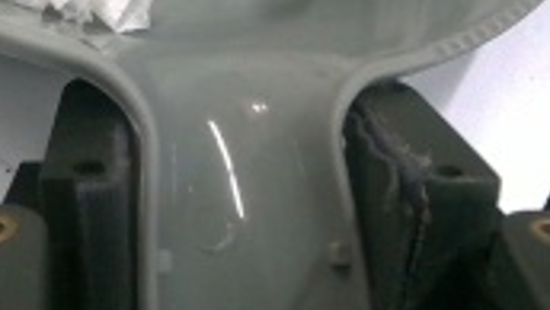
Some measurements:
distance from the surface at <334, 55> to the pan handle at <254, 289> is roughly 44 millimeters
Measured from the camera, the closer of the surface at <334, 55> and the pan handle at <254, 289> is the pan handle at <254, 289>.
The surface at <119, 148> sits 86 millimeters from the camera.
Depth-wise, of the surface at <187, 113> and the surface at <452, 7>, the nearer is the surface at <187, 113>.
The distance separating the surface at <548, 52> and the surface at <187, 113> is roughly 101 millimeters.
